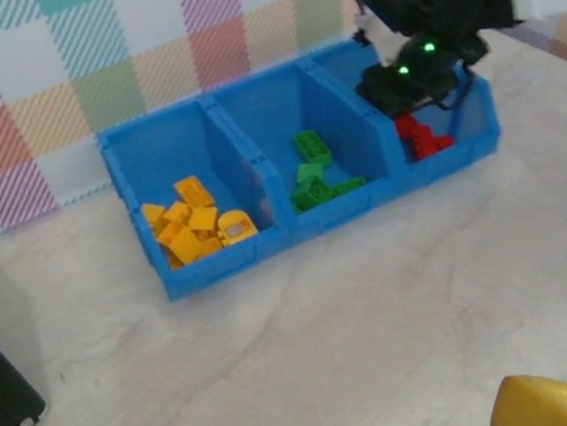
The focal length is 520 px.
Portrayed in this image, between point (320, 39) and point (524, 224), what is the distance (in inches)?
16.75

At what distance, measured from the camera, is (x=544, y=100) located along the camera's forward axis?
80.8 cm

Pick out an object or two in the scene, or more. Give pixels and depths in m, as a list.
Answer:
- bin [210,275]: 0.572 m

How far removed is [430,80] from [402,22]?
72mm

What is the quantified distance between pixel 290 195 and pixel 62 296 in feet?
1.018

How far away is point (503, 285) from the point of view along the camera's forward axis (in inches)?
22.80

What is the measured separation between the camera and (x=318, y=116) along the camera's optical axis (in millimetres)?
733

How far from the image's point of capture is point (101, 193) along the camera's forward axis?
746 millimetres

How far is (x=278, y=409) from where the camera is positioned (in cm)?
49.5

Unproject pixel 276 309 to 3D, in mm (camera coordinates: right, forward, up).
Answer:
(-8, 576, -108)

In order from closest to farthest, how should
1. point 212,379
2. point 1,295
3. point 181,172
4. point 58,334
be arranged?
point 212,379 → point 58,334 → point 1,295 → point 181,172

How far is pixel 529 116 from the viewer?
78.5cm

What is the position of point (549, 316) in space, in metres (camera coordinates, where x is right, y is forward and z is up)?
(0.269, 0.550, -0.105)

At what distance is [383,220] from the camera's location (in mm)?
658

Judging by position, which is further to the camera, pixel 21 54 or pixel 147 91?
pixel 147 91

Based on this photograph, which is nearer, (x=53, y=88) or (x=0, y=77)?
(x=0, y=77)

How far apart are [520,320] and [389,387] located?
0.156 meters

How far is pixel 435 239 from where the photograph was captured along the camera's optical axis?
24.84 inches
